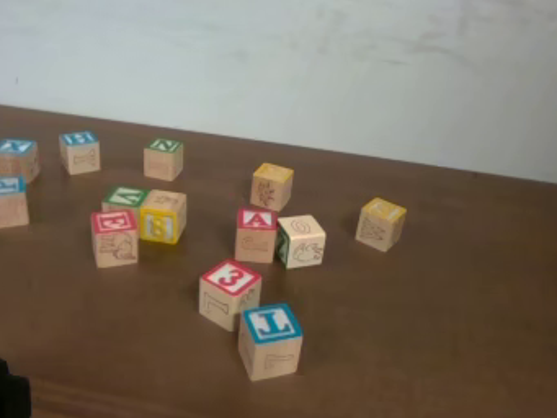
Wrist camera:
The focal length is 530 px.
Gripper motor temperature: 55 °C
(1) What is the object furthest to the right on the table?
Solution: A wooden toy block
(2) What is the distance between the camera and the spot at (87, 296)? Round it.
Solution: roughly 37 cm
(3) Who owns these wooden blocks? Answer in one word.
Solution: Unknown
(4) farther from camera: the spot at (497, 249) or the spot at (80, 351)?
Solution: the spot at (497, 249)
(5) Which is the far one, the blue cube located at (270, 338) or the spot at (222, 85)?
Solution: the spot at (222, 85)
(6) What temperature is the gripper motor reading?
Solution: 55 °C
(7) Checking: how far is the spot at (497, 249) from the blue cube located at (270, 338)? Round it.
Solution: roughly 27 cm
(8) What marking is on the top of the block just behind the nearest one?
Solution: It has a red number 3 on a white background with a red border.
